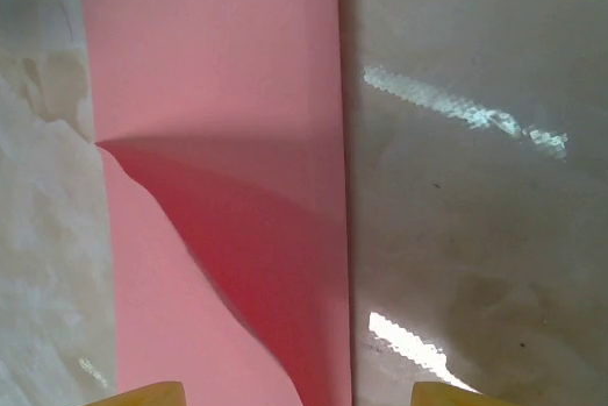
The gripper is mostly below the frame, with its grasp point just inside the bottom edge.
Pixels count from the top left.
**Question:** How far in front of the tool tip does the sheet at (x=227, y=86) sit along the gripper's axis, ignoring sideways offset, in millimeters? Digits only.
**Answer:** 52

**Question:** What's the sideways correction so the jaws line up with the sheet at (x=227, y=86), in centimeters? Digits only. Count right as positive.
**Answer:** -1.8

